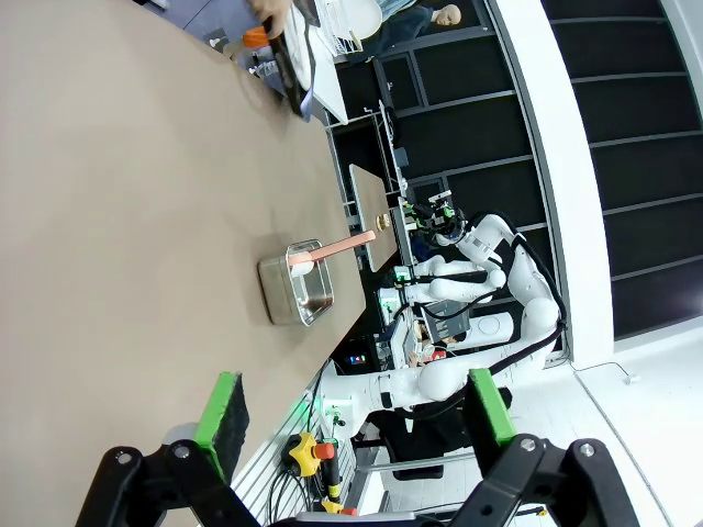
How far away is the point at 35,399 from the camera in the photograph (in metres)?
0.205

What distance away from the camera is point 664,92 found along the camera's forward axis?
121.79 inches

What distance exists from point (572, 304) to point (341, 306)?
3.662m

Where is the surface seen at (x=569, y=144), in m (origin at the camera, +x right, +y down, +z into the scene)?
(2.197, -1.259, 3.456)

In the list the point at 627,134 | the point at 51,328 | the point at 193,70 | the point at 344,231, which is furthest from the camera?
the point at 627,134

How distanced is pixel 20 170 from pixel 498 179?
410.4cm

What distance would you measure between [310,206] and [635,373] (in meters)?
4.130

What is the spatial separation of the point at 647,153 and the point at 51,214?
4734 millimetres

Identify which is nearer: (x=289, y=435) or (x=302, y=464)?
(x=302, y=464)

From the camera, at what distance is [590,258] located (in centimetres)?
362.3

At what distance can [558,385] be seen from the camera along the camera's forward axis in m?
3.692

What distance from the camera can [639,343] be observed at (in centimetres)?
370.4

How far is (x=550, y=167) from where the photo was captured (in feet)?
11.634

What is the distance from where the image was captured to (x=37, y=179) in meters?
0.238

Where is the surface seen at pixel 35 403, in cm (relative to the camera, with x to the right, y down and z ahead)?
(-21.9, 9.3, 20.4)

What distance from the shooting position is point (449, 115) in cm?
379.7

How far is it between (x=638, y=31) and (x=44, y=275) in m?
5.164

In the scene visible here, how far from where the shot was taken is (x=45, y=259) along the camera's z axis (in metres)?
0.240

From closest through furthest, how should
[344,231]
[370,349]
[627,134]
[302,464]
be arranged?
[302,464] < [344,231] < [370,349] < [627,134]

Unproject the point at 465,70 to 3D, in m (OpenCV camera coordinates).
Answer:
(1.182, -2.055, 3.656)

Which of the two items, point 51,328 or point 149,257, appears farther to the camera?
point 149,257

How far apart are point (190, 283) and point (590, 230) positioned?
4.129 metres

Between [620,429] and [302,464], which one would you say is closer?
[302,464]
